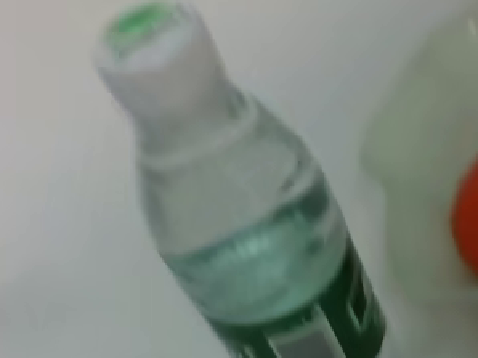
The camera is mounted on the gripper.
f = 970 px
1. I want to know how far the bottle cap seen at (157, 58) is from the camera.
Roughly 25.4 centimetres from the viewpoint.
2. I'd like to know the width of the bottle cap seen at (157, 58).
I'd say 3.1 centimetres.
